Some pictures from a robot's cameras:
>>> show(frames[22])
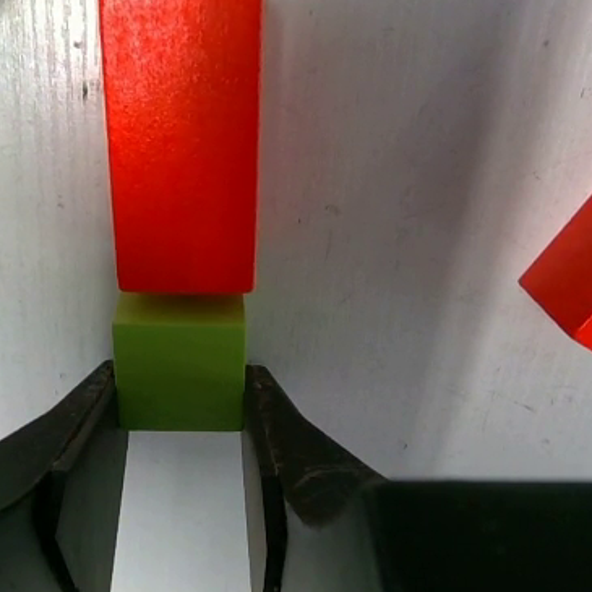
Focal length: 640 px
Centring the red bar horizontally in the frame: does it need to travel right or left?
right
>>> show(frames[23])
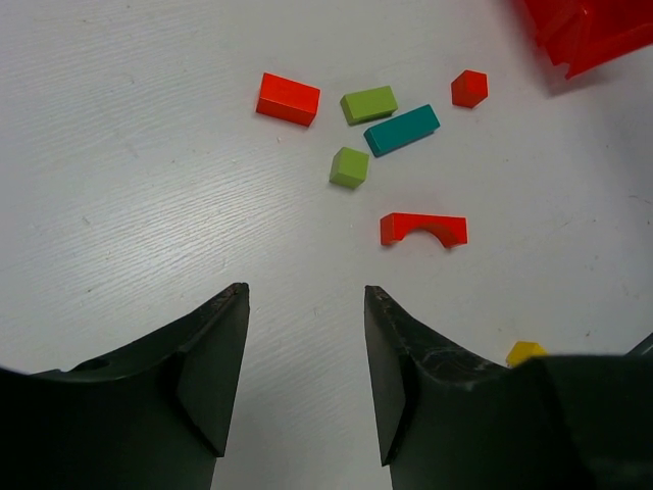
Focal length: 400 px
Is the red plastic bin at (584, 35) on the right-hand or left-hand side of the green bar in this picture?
right
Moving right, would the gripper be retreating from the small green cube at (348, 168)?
no
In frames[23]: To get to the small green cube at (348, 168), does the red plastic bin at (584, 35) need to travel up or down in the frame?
down
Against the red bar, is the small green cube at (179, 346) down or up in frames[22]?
down
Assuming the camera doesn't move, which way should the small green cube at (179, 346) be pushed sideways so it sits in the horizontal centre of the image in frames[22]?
right
